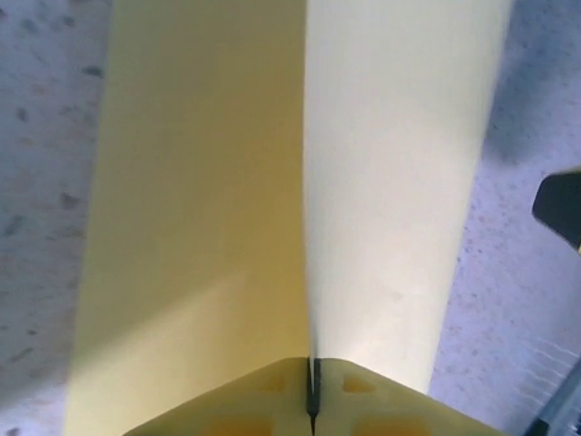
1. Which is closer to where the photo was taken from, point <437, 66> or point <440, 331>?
point <437, 66>
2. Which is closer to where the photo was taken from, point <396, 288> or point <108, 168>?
point <108, 168>
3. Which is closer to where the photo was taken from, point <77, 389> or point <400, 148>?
point <77, 389>
